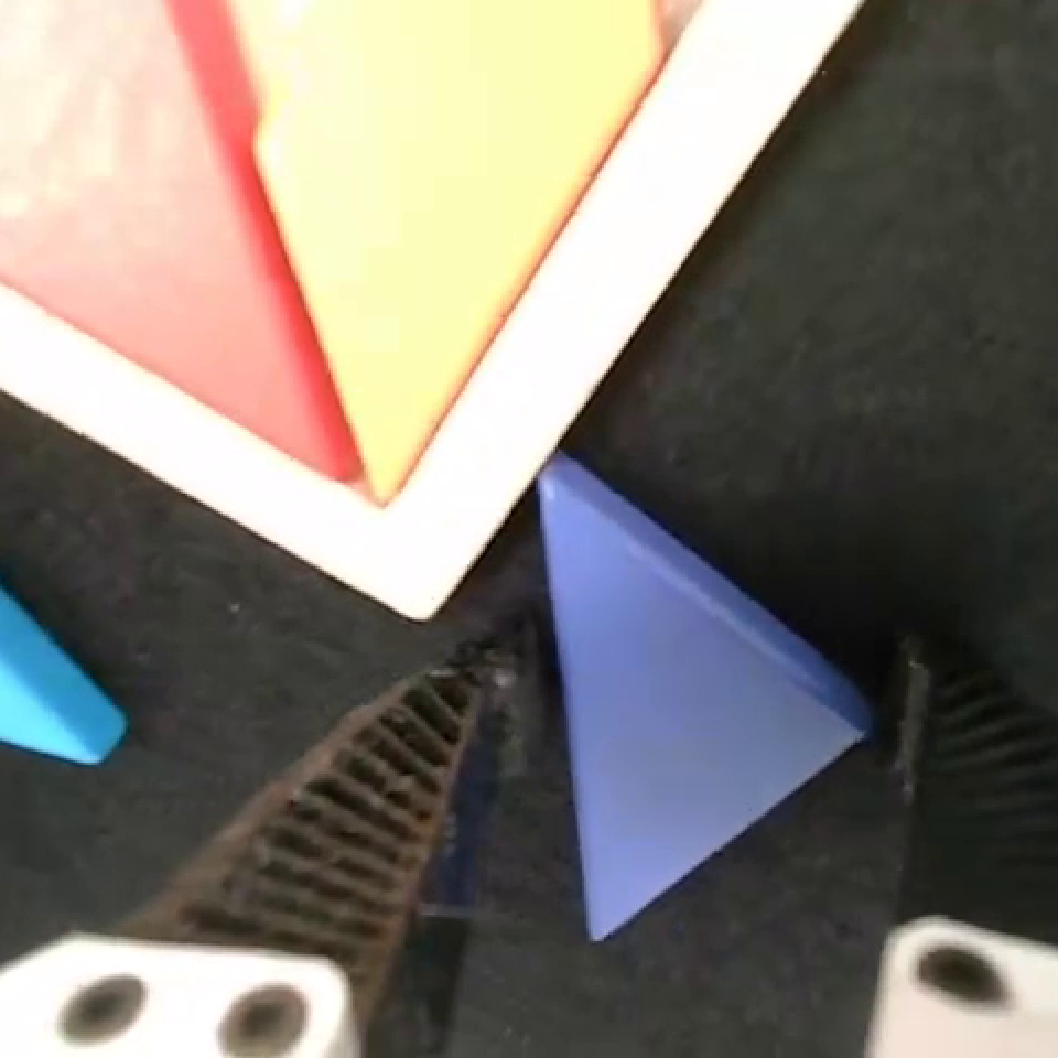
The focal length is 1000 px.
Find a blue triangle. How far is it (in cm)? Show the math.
Position in the image: (706, 710)
Opposite edges: (566, 698), (831, 669)
Span in the image = sqrt((831 - 566)^2 + (698 - 669)^2) = 267 px
True span: about 3.0 cm
Depth = focal length * true span / span in the image = 1000 * 3.0 / 267 = 11.2 cm
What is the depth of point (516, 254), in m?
0.090
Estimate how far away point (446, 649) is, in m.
0.118
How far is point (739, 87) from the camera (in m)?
0.084
